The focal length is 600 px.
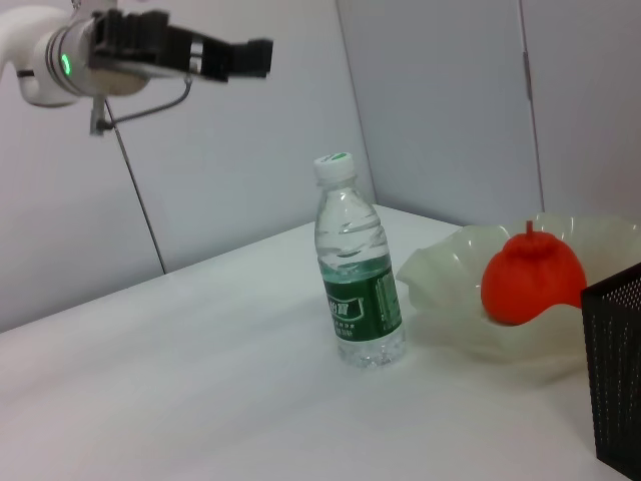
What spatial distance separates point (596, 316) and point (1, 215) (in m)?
0.751

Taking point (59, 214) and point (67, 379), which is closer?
point (67, 379)

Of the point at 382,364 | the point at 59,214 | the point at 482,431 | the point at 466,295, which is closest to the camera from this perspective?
the point at 482,431

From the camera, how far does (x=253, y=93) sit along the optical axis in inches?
35.93

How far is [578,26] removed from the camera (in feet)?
1.765

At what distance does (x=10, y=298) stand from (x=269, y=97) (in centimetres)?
46.1

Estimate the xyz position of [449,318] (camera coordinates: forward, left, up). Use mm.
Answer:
(506, -102, -64)

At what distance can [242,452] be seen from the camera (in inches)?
17.58

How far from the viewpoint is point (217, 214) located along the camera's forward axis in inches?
36.55

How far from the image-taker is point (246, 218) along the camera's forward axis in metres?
0.950

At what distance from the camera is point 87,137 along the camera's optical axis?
2.722ft

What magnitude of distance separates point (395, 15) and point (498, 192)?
0.900ft

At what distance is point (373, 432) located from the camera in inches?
17.12

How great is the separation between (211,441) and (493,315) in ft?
0.842

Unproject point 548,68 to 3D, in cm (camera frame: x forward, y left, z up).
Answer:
(58.7, -21.2, 16.6)

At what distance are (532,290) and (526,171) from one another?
205 mm

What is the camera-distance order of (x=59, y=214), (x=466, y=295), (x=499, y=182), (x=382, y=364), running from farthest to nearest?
(x=59, y=214) > (x=499, y=182) > (x=466, y=295) > (x=382, y=364)

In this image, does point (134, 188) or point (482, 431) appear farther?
point (134, 188)

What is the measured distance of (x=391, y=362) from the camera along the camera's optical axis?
0.518 meters

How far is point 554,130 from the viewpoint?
0.605 metres

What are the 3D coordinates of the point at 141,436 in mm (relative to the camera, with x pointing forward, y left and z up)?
(498, 151, -158)

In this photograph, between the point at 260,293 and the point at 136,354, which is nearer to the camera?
the point at 136,354

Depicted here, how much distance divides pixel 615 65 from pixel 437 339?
0.277 metres
